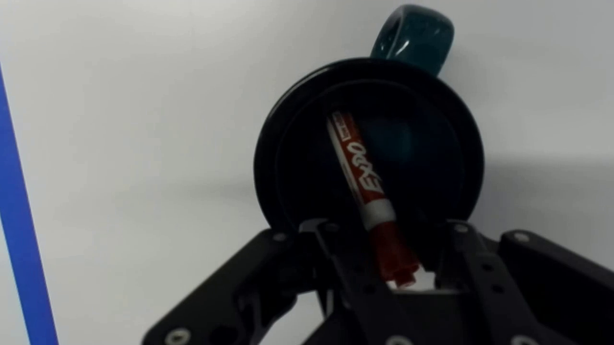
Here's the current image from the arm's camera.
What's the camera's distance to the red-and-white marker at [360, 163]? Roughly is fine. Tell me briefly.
Around 18 cm.
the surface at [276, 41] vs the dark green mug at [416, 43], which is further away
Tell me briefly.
Probably the surface at [276, 41].
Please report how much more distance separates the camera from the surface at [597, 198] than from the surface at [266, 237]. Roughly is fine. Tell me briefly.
14 cm.
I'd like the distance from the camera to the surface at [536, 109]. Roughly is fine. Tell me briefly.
Somewhere near 24 cm.
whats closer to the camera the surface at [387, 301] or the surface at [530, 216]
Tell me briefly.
Going with the surface at [387, 301].
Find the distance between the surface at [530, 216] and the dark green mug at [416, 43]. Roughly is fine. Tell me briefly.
Roughly 18 cm.
